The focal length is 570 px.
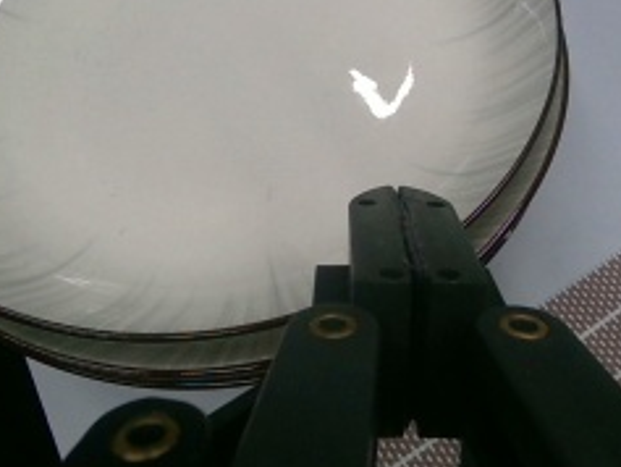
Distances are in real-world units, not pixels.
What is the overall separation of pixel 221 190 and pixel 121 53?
6.3 centimetres

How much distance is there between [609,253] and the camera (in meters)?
0.15

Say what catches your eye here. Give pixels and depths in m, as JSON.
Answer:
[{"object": "top plate", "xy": [189, 106], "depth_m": 0.182}]

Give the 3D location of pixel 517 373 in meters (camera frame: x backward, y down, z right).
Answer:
(-0.062, 0.015, 0.023)

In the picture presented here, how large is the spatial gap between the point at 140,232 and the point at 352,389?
120 millimetres

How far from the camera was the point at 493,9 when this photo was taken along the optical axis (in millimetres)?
164

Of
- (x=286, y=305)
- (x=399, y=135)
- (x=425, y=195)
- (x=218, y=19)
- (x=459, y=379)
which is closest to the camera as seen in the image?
(x=459, y=379)

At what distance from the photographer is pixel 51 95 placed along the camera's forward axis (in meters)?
0.19

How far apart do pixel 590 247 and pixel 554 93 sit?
46mm

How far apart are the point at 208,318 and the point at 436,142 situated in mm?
80

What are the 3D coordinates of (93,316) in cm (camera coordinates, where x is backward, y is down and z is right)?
(-13.8, 1.9, -5.1)

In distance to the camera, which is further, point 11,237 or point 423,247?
point 11,237

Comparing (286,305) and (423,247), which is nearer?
(423,247)

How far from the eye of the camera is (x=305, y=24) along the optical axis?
0.19 meters

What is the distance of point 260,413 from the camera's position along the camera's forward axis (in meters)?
0.06

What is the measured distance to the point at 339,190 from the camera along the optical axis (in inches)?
6.46

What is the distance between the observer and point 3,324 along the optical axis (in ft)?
0.41

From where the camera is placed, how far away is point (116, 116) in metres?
0.18
